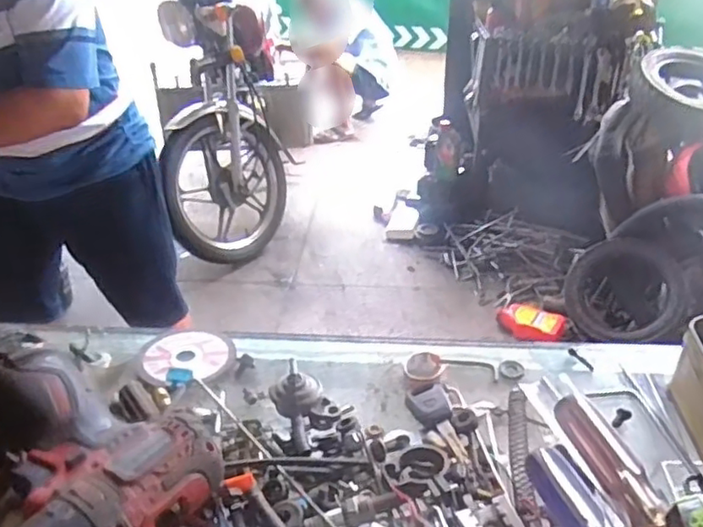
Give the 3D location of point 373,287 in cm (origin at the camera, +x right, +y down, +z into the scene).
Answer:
(8.5, 9.2, 242.8)

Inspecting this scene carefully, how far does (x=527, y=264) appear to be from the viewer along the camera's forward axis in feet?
8.107

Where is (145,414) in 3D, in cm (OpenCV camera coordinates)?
(-14.0, 10.3, 43.4)

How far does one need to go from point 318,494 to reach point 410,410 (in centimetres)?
10.5

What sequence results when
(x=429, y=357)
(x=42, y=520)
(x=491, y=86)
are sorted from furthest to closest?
1. (x=491, y=86)
2. (x=429, y=357)
3. (x=42, y=520)

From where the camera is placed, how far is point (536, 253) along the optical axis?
252.8cm

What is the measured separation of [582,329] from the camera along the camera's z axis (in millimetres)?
2167

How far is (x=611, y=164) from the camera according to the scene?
225.6cm

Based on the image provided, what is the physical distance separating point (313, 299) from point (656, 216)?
1.252 meters

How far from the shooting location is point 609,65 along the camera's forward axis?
2.530 metres

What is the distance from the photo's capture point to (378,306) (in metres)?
2.308

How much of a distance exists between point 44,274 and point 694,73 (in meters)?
2.271

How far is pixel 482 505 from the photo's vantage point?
37.5 cm

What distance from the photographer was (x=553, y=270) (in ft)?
7.999

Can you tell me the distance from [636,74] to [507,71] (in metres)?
0.513

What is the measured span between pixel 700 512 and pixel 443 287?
2106 millimetres

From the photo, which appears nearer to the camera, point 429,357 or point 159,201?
point 429,357

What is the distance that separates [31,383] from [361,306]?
1936 millimetres

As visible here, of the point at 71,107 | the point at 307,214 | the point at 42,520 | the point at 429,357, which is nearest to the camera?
the point at 42,520

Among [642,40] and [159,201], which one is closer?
[159,201]

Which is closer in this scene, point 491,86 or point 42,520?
point 42,520

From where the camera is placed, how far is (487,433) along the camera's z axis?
43.3 cm

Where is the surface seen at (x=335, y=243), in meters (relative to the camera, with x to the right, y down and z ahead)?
(-0.067, -0.085, 2.729)
